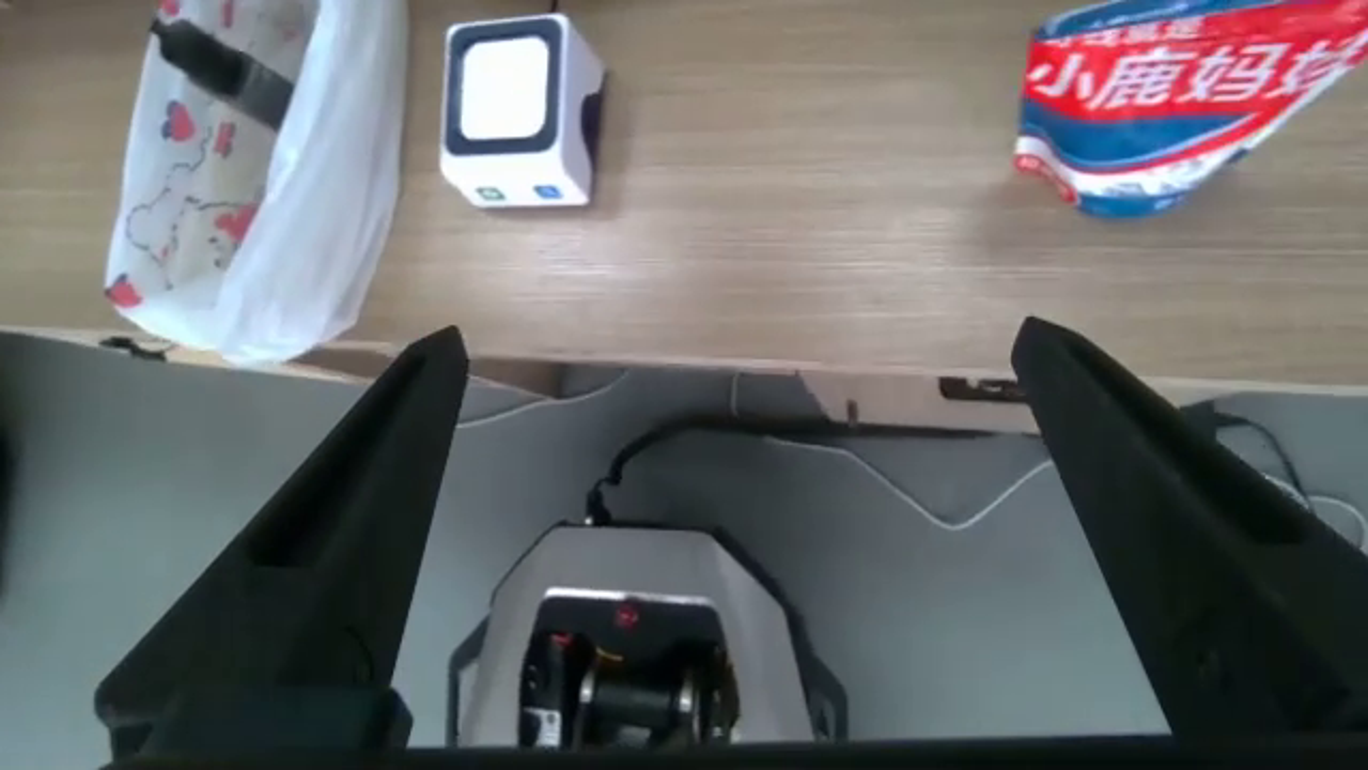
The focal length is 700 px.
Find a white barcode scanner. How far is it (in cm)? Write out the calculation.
Position in the image: (518, 108)
Edge pixels: (444, 106), (599, 114)
Size in the image = √((599 - 444)² + (114 - 106)²) = 155 px
Actual size ≈ 10.6 cm
Distance from the camera = focal length · actual size / size in the image = 700 · 10.6 / 155 = 47.9 cm
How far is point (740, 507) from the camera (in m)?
1.17
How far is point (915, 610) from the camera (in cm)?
108.1
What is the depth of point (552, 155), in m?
0.45
